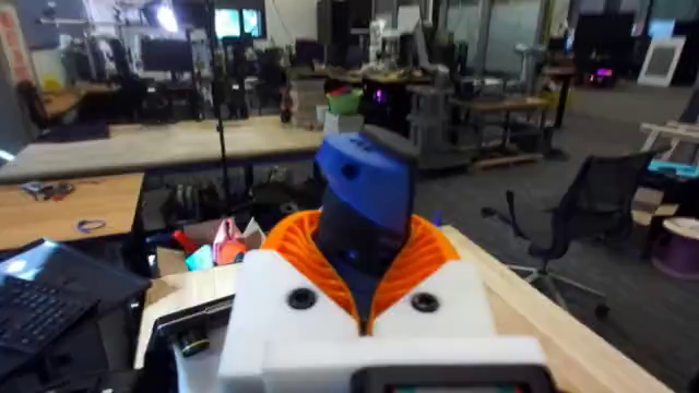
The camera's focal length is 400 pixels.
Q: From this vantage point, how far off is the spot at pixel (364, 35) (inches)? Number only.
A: 176.7
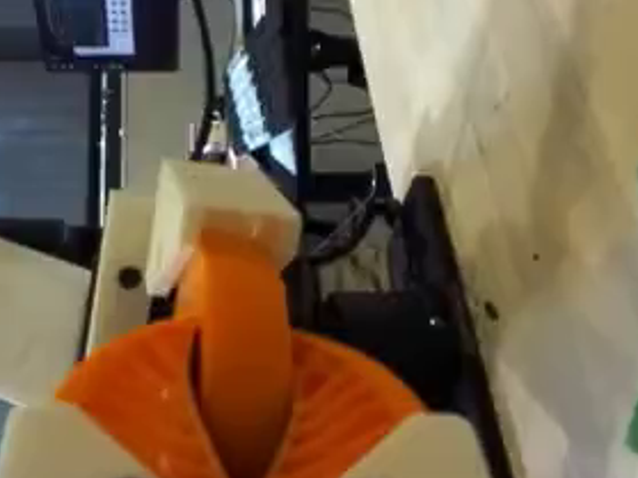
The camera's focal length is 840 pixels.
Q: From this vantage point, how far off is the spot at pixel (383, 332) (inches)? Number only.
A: 17.1
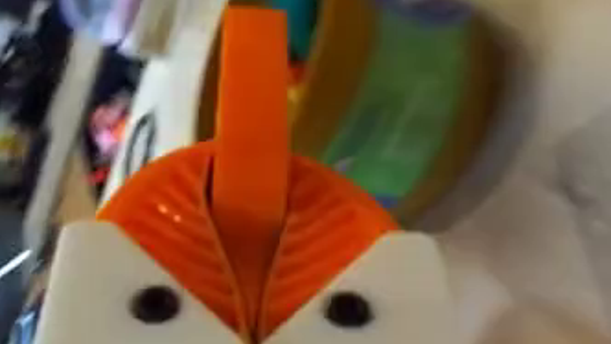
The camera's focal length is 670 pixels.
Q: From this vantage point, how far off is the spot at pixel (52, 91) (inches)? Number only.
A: 134.8
